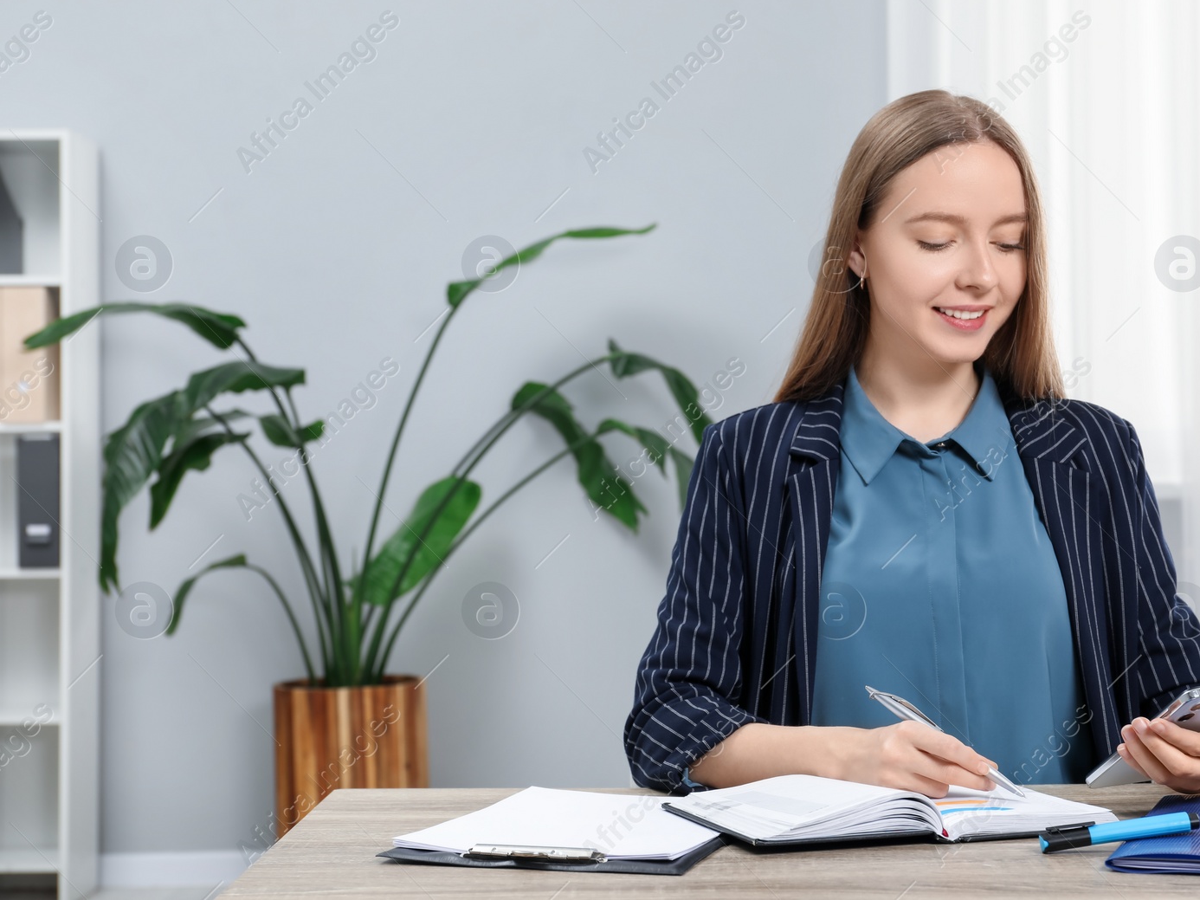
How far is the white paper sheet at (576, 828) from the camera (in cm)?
232.7
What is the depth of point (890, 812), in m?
2.31
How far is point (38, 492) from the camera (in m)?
4.61
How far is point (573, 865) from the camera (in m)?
2.26
